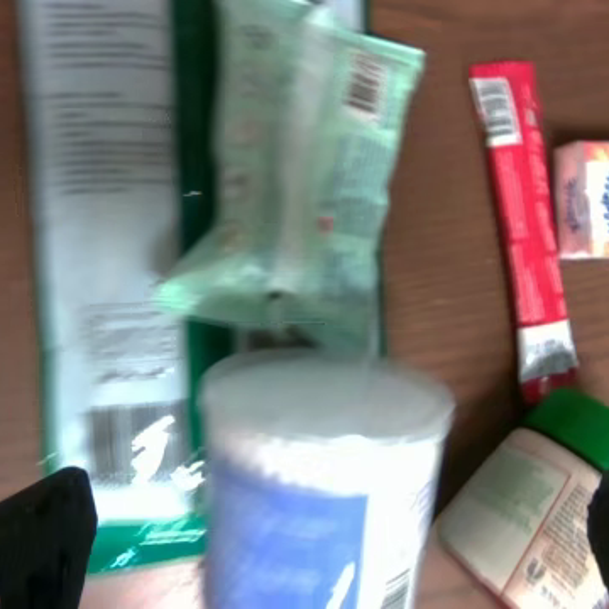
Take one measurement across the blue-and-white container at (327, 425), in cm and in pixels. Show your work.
Physical size ≈ 6.7 cm
Edge pixels: (210, 479), (435, 479)
Size in pixels = 435 - 210 = 225 px
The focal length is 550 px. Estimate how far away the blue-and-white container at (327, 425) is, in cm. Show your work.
Depth = focal length · physical size / size in pixels = 550 · 6.7 / 225 = 16.4 cm
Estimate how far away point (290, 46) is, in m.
0.198
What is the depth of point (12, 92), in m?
0.209
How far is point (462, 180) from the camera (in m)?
0.253
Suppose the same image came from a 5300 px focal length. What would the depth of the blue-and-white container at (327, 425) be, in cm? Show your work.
Depth = focal length · physical size / size in pixels = 5300 · 6.7 / 225 = 157.8 cm
